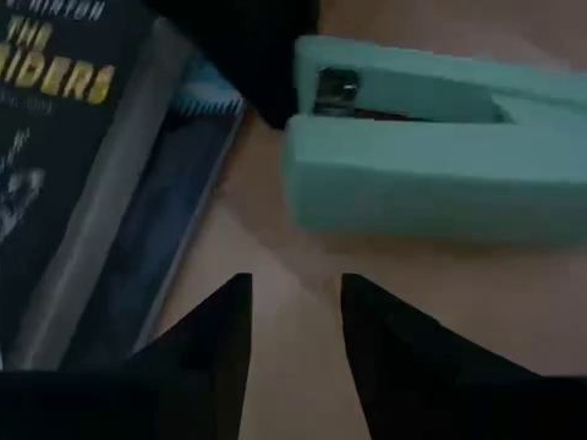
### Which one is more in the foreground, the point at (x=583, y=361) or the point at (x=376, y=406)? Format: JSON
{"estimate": "point at (x=376, y=406)"}

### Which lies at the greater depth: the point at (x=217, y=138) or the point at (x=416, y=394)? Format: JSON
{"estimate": "point at (x=217, y=138)"}

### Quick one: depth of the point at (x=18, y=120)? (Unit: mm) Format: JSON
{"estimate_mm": 149}

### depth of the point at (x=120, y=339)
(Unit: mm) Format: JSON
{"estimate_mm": 142}

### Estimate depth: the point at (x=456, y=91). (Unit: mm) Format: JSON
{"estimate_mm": 105}

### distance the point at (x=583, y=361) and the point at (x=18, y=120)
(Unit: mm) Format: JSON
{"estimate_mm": 208}

